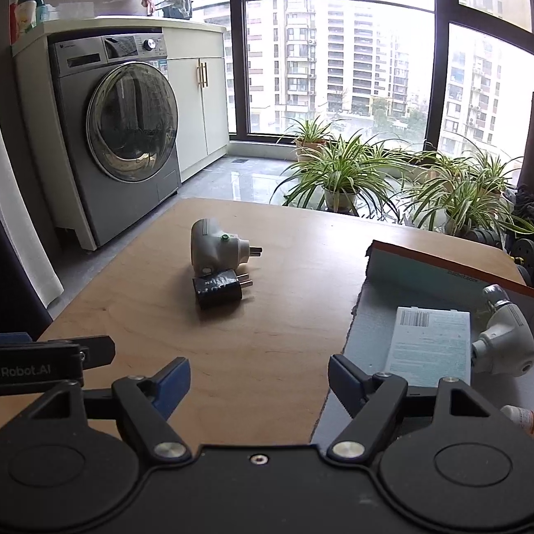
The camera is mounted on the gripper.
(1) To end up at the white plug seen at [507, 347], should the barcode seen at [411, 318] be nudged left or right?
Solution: right
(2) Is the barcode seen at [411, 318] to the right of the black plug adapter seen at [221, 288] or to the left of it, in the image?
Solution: right
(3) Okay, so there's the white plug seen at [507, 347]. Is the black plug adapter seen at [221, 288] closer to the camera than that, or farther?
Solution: farther
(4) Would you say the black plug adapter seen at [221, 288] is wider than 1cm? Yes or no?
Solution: yes
